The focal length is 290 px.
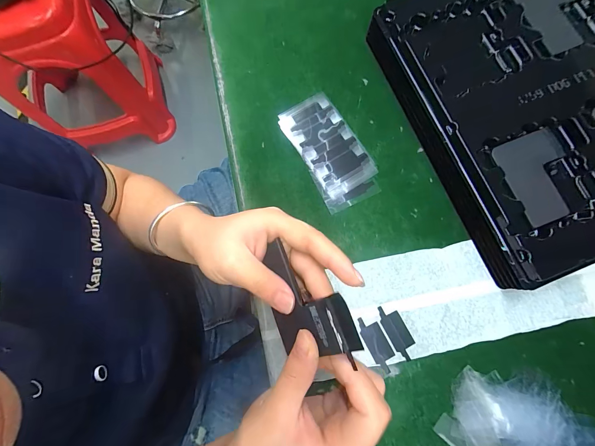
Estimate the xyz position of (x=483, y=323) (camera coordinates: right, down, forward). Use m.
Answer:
(0.167, 0.091, 0.259)

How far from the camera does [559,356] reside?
0.252 metres

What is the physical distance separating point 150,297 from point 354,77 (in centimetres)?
31.4

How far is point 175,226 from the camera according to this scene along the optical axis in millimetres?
243

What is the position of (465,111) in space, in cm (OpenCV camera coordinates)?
(15.0, -9.9, 25.6)

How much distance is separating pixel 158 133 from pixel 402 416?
1.136 m

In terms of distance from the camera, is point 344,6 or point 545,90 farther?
point 344,6

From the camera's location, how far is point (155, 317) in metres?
0.292

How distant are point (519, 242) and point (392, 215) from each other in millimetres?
102

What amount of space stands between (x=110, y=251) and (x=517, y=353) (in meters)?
0.365

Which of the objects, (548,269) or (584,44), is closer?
(548,269)

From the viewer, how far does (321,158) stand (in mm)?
292

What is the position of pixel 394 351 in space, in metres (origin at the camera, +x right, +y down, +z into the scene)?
(0.086, 0.114, 0.256)

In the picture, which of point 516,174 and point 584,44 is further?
point 584,44

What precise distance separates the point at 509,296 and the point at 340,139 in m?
0.217

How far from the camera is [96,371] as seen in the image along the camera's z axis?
226 millimetres

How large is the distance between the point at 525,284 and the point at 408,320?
99 mm

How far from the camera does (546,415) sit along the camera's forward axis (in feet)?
0.795

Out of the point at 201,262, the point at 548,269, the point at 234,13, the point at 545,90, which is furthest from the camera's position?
the point at 234,13

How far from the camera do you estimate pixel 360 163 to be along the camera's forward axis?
290 mm

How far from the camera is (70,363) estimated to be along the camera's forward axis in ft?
0.680

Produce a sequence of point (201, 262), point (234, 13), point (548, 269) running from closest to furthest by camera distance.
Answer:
1. point (201, 262)
2. point (548, 269)
3. point (234, 13)

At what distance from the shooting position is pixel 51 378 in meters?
0.192
